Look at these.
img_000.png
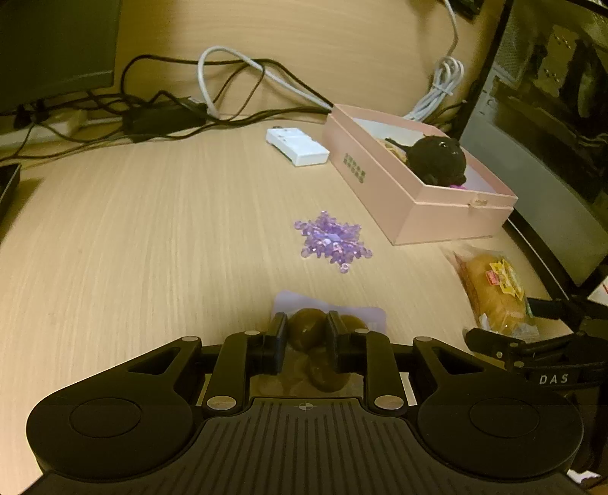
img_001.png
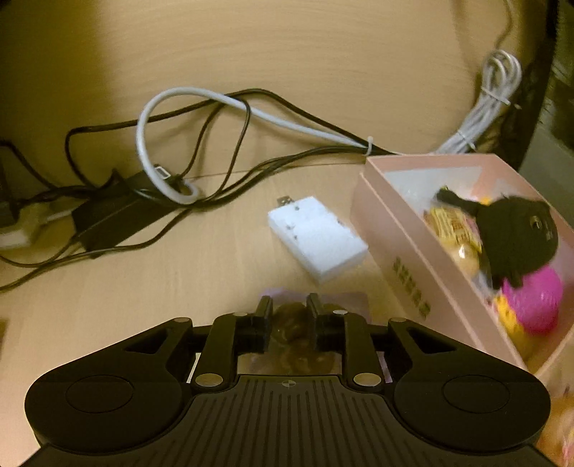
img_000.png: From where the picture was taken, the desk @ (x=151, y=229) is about 205 mm away.
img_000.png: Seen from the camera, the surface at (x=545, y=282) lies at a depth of 288 mm.
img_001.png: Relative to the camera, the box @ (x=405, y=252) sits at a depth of 170 mm.
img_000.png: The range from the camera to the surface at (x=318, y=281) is 208 mm.
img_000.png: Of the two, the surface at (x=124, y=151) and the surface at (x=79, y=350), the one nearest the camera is the surface at (x=79, y=350).
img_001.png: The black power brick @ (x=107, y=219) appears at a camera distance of 203 mm.
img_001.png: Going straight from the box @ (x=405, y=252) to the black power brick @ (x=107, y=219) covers 245 mm.
